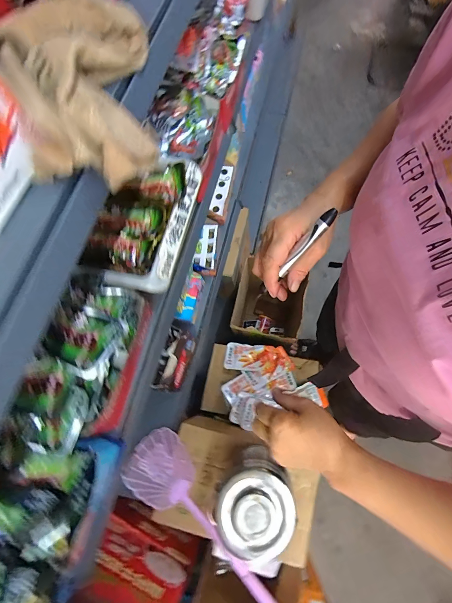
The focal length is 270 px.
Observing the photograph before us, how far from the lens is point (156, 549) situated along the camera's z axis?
0.697m

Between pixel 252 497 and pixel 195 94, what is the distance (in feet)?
2.527

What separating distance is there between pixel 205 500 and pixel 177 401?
0.233 metres

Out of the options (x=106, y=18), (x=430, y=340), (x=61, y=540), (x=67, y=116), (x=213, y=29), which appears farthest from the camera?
(x=213, y=29)

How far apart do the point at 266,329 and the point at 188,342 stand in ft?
1.916

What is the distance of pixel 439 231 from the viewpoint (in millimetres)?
178

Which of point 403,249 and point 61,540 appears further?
point 61,540

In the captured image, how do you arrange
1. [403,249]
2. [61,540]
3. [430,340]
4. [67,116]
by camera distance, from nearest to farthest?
[430,340] < [403,249] < [67,116] < [61,540]

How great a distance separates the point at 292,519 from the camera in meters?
0.439

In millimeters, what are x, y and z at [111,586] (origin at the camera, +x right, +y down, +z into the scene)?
(-204, 528, 535)

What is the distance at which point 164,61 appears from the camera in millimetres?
347

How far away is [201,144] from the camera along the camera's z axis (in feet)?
1.754

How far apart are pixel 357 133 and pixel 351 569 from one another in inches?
88.20

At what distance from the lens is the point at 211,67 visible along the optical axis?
0.611m

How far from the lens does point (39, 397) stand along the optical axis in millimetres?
346

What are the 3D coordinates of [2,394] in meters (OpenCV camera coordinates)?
(-0.170, 0.073, 0.235)

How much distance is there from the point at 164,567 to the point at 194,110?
3.300 feet

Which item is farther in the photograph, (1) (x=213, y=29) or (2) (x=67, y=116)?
(1) (x=213, y=29)

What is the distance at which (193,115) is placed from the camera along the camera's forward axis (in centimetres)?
56.5

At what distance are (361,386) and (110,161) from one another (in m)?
0.386

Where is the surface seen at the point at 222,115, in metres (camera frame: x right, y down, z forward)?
(-0.001, -0.409, 0.608)

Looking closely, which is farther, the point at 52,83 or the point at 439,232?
the point at 52,83

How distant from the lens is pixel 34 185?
0.852 feet
